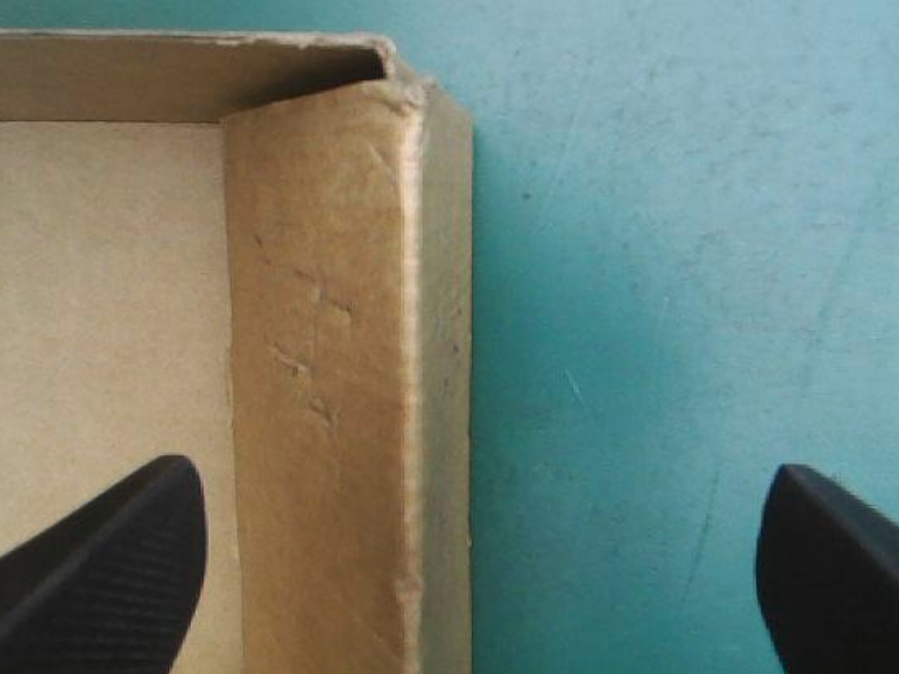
1. Need to align with the box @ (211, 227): what's my horizontal and vertical correction?
Left: 0.077 meters, up: 0.011 meters.
2. Would the hand remain short of the box following a 0.2 meters forward move along its axis?
No.
